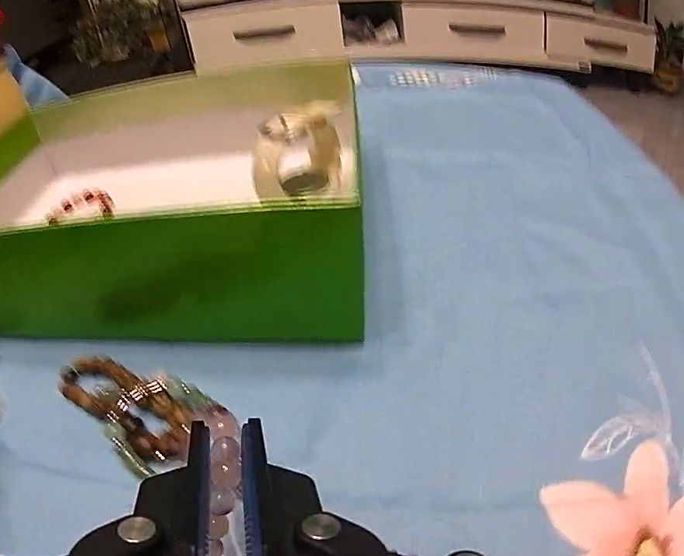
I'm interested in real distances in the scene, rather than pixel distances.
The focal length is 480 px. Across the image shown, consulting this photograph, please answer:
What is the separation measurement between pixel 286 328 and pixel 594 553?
159 mm

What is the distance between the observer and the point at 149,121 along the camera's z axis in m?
0.35

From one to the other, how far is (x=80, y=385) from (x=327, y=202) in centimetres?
14.3

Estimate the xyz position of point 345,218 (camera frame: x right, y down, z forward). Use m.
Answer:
(0.002, -0.021, 0.170)

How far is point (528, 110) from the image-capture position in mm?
429

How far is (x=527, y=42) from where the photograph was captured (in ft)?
5.53

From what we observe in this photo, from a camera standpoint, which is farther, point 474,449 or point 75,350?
point 75,350

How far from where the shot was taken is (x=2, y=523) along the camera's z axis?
5.48 inches

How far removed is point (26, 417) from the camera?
0.18 metres

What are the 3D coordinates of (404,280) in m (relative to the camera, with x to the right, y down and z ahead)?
(0.032, 0.001, 0.247)

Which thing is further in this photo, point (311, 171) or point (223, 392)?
point (311, 171)

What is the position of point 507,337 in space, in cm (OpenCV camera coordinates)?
(7.9, 2.6, 21.5)

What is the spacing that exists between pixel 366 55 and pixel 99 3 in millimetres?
1142

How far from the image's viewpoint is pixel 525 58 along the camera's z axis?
1.73 meters

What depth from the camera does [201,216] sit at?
0.17 metres

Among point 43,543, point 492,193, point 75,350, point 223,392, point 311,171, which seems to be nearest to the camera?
point 43,543

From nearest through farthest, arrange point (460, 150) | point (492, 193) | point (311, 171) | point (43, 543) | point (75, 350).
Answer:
point (43, 543), point (75, 350), point (311, 171), point (492, 193), point (460, 150)

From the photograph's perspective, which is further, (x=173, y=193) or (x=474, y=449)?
(x=173, y=193)

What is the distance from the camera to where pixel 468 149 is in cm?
36.1

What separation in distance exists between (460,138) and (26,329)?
1.130 ft

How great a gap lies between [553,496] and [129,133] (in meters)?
0.38

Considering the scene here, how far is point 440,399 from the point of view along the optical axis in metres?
0.19

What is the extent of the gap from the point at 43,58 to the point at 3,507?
373.2 centimetres
